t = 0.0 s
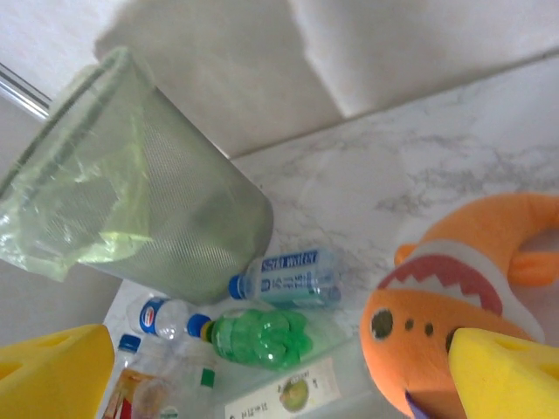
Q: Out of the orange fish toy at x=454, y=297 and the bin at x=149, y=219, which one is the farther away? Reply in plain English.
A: The bin, by depth.
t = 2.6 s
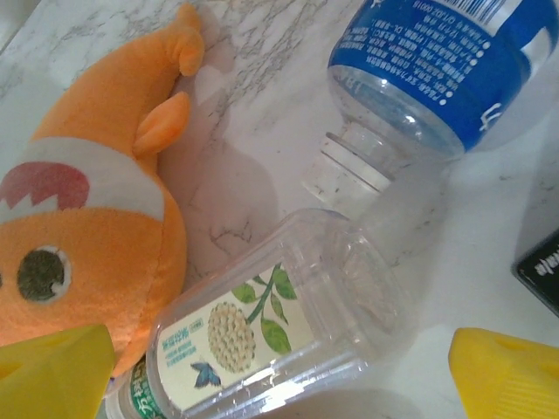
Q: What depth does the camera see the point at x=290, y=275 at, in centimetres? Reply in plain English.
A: 10.9 centimeters or so.
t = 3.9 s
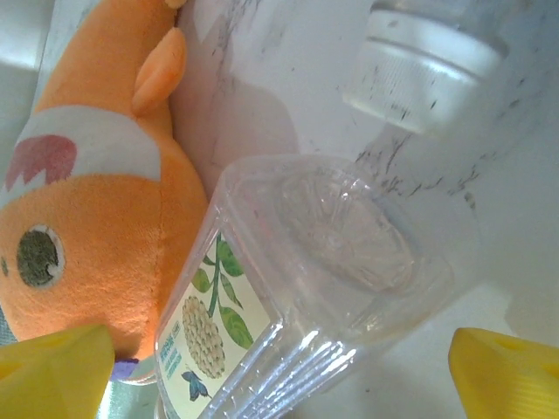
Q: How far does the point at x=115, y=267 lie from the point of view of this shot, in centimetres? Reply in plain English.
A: About 12.5 centimeters from the camera.
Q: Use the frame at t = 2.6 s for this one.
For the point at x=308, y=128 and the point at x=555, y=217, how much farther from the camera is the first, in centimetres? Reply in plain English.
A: That's about 5.6 centimeters.
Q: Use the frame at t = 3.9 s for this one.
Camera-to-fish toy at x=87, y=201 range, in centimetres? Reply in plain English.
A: It's 12.5 centimeters away.
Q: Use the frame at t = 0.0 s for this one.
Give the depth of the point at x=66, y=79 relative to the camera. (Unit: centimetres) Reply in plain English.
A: It's 62.3 centimeters away.
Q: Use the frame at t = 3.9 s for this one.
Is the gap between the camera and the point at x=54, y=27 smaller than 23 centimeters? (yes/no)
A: no
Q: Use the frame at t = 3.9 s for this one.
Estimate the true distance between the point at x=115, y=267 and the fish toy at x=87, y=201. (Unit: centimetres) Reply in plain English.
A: They're about 2.6 centimeters apart.
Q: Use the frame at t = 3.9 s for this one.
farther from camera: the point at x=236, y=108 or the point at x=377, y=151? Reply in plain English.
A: I think the point at x=236, y=108.
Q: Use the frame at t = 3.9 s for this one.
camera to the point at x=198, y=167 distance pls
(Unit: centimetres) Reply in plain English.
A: It's 20.0 centimeters away.
